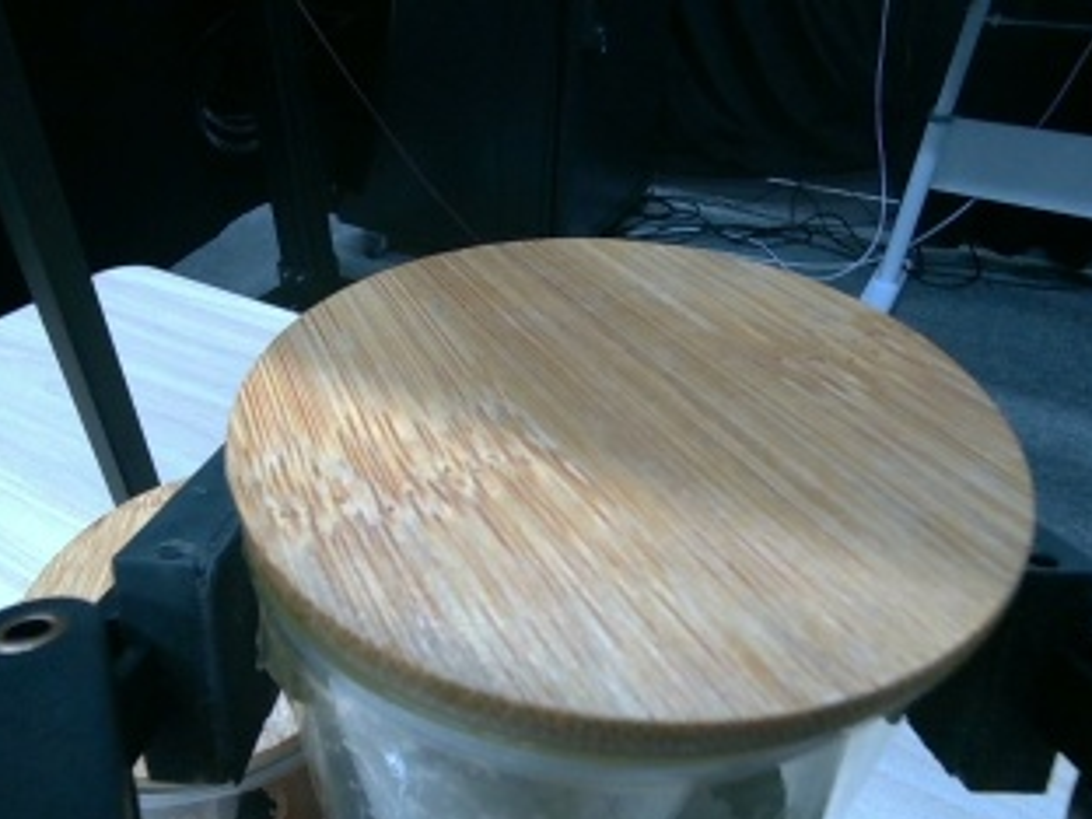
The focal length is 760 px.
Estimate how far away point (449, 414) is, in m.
0.073
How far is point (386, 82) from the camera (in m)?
1.491
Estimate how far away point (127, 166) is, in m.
1.292
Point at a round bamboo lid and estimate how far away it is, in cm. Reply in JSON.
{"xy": [635, 488], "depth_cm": 6.6}
